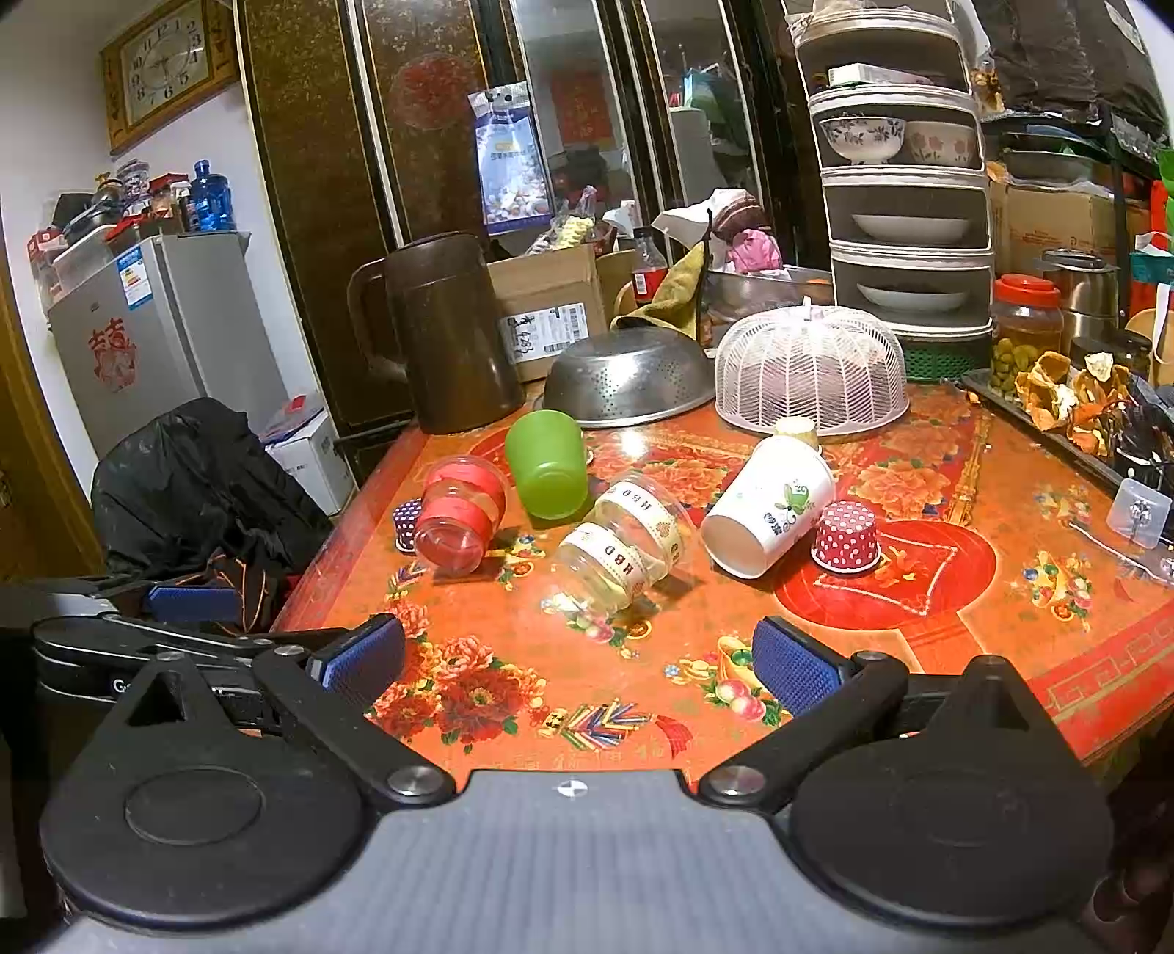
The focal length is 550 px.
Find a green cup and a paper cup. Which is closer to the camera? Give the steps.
Green cup: pixel (544, 445), depth ≈ 43.8 cm
Paper cup: pixel (780, 494), depth ≈ 31.5 cm
Comparison: 31.5 < 43.8
Answer: paper cup
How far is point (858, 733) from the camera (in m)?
0.07
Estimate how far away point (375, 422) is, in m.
1.32
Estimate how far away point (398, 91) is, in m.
0.95
